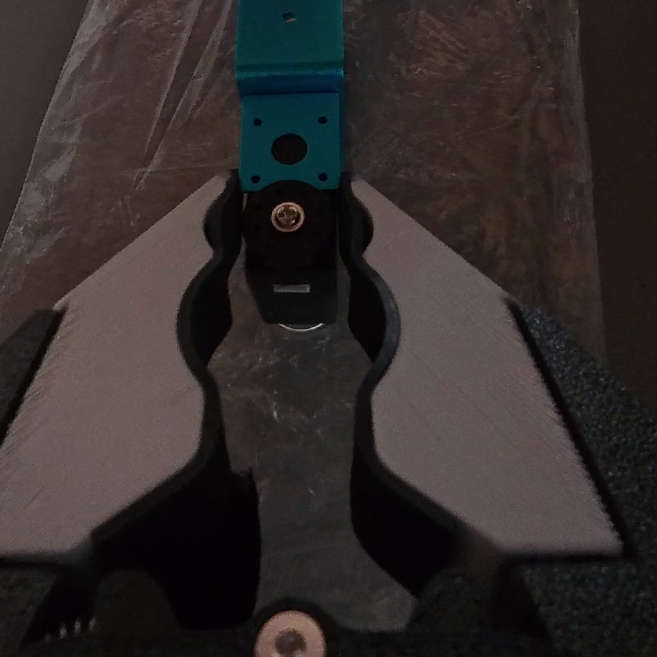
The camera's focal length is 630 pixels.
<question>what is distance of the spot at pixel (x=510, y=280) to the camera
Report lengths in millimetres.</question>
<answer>approximately 180 millimetres</answer>
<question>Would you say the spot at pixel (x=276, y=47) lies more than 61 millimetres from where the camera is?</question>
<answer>yes</answer>
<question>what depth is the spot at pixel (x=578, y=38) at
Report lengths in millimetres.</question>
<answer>approximately 203 millimetres</answer>
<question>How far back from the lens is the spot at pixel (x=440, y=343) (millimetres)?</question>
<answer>approximately 89 millimetres</answer>
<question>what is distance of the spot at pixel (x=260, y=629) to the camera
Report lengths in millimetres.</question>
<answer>approximately 60 millimetres</answer>
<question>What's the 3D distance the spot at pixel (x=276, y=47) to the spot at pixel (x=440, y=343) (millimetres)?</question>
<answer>approximately 88 millimetres</answer>
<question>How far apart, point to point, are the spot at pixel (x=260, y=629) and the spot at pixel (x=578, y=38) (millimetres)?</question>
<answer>approximately 210 millimetres</answer>
